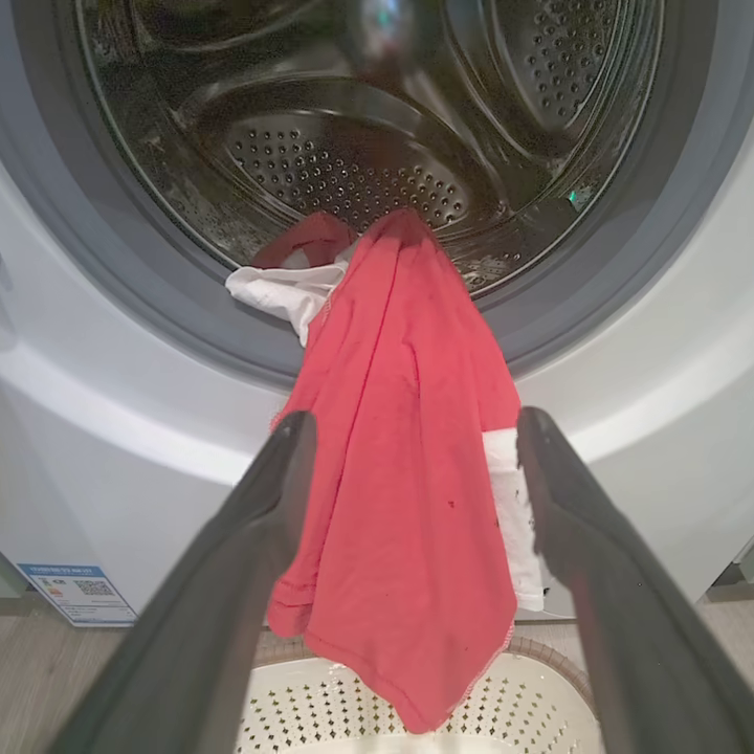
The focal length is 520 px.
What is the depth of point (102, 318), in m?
0.27
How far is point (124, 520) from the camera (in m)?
0.36
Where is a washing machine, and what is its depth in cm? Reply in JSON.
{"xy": [710, 179], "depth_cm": 23.1}
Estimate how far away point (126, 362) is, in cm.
28.7
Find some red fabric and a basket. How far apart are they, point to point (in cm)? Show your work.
Red fabric: pixel (394, 598), depth ≈ 31.3 cm
Basket: pixel (314, 713), depth ≈ 40.2 cm
Offset in the image plane ≈ 15.2 cm
Depth offset = 40.2 − 31.3 = 8.9 cm
Distance = √(offset in the image plane² + depth offset²) = √(15.2² + 8.9²) = 17.6 cm
